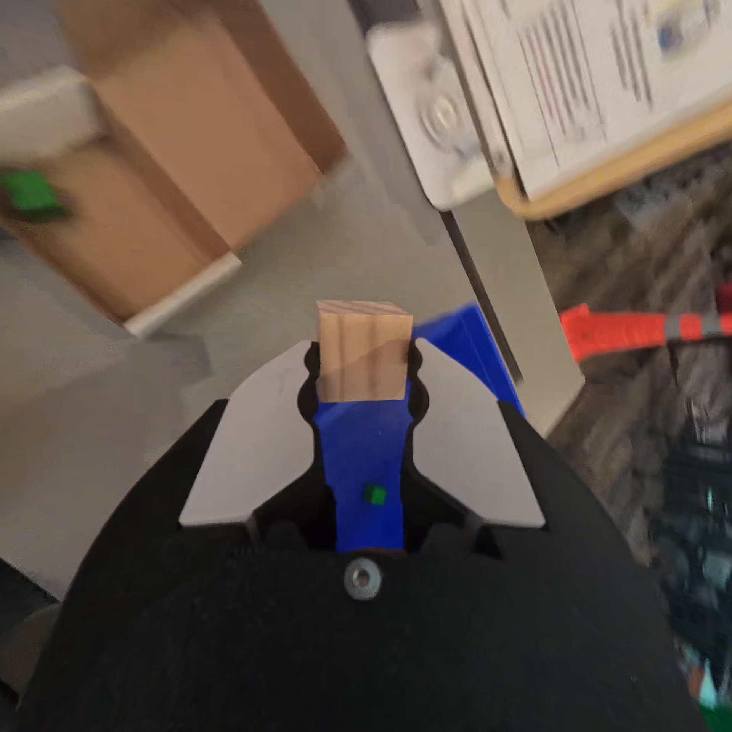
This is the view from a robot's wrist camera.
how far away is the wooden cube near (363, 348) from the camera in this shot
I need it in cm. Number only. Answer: 12.7
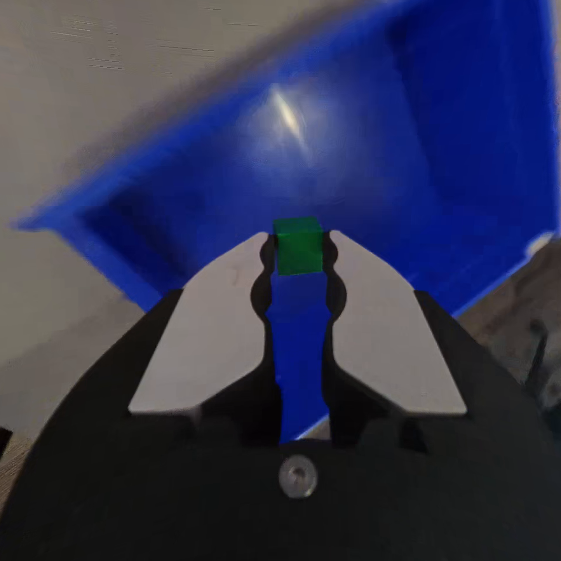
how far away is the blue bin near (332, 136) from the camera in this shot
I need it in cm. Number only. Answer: 24.8
